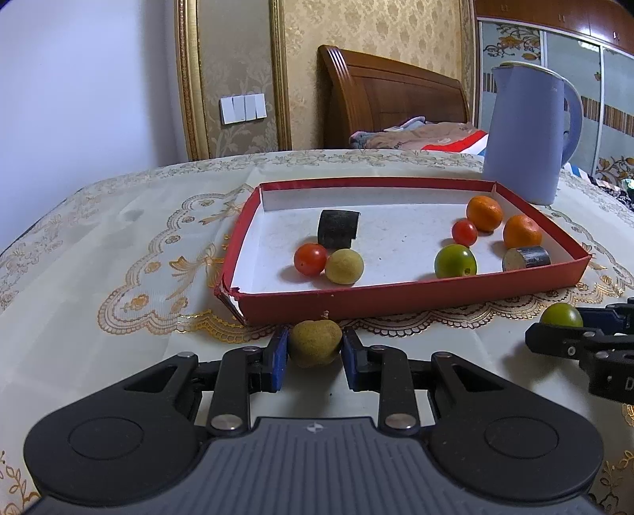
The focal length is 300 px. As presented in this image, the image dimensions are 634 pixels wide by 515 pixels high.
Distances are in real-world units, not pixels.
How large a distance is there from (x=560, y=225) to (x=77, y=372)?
0.556 m

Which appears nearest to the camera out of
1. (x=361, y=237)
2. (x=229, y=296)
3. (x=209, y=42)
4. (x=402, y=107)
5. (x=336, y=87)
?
(x=229, y=296)

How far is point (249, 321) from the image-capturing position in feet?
0.602

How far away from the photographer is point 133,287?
231 millimetres

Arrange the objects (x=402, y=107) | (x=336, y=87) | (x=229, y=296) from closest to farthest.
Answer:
(x=229, y=296), (x=336, y=87), (x=402, y=107)

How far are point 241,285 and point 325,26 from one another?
4.308 feet

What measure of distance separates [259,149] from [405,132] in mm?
713

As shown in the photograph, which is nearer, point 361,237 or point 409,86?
point 361,237

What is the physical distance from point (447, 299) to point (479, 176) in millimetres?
405

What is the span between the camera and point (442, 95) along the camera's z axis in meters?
1.756

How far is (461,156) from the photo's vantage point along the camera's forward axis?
597mm

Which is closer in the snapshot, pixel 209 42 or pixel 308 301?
pixel 308 301

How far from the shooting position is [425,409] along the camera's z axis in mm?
131

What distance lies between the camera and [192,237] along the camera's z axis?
30.2cm

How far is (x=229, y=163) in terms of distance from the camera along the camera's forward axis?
0.563m

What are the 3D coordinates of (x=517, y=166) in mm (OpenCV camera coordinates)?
(323, -154, 374)

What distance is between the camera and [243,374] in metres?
0.082

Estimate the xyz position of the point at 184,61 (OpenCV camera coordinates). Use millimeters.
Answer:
(-374, -583, 650)

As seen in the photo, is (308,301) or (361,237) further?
(361,237)

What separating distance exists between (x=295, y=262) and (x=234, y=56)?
883 millimetres

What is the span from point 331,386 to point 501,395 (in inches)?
4.13

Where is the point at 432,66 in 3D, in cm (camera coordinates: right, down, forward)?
(87.1, -145.5, 171.4)

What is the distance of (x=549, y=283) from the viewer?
0.640ft
